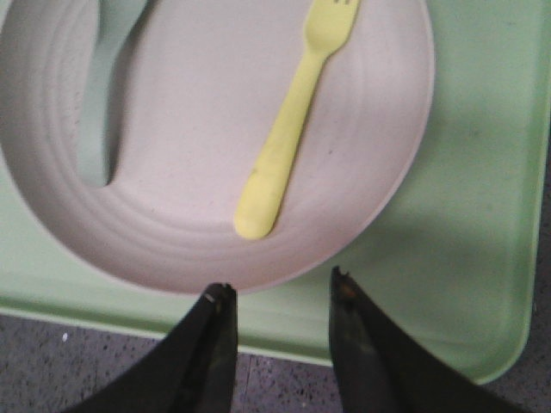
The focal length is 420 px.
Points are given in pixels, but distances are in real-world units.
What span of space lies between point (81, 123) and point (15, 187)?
0.046 m

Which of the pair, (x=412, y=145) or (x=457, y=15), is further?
(x=457, y=15)

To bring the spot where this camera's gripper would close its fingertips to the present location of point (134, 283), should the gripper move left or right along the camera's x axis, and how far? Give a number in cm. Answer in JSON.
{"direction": "left", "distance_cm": 7.1}

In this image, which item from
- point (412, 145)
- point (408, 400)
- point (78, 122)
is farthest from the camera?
point (78, 122)

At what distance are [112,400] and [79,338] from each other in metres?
0.199

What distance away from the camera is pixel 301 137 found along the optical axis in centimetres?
23.9

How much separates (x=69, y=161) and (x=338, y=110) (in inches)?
6.11

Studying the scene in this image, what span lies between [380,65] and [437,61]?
3.4cm

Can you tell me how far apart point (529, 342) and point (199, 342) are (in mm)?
213

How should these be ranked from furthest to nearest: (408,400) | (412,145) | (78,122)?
1. (78,122)
2. (412,145)
3. (408,400)

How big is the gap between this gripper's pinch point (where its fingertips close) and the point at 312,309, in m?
0.120

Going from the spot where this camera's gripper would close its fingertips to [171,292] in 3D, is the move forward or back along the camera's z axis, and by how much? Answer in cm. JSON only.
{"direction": "forward", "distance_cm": 9.2}

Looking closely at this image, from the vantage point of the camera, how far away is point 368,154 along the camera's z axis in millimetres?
229

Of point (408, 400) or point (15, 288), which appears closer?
point (408, 400)

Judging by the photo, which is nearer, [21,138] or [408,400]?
[408,400]

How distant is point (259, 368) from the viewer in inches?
9.12

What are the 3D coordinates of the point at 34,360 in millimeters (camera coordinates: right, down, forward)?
(-133, 92, 239)

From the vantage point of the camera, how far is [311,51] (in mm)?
239

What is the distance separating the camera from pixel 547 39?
23.4 centimetres

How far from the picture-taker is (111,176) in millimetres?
241

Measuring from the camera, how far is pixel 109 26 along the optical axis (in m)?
0.244

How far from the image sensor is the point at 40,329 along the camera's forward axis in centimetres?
24.0

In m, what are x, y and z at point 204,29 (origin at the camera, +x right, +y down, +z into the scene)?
(-0.039, -0.096, 0.246)

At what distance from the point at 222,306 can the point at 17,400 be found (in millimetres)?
212

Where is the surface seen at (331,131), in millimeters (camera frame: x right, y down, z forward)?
(33, -37, 239)

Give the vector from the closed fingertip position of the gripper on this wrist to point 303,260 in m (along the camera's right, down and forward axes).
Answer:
(0.012, 0.000, 0.095)

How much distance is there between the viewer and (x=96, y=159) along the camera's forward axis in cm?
23.1
